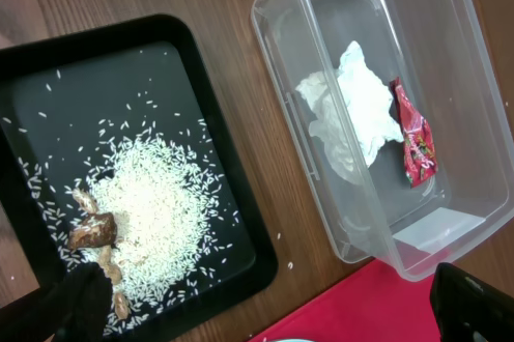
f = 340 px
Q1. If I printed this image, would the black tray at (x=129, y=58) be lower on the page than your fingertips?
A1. no

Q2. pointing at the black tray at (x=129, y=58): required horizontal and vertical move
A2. left: 5.4 inches and up: 0.8 inches

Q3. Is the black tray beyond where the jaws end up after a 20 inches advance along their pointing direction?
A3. no

